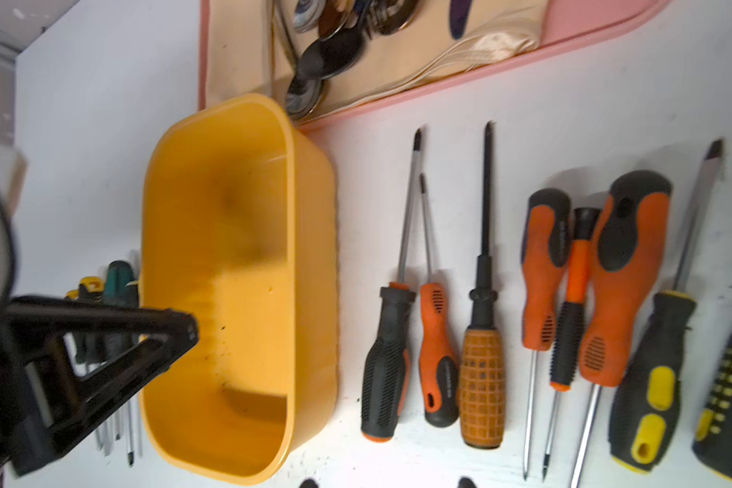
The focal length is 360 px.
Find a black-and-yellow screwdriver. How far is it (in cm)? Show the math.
Location: (646, 402)
Endpoints: (631, 468), (712, 142)
Apparent span = sqrt((712 - 631)^2 + (468 - 142)^2) = 336 px
True span ≈ 15.6 cm
Distance from the camera = focal length * true span / apparent span = 360 * 15.6 / 336 = 16.7 cm
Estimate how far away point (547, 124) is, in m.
0.217
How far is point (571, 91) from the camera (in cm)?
21.2
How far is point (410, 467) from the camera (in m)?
0.251
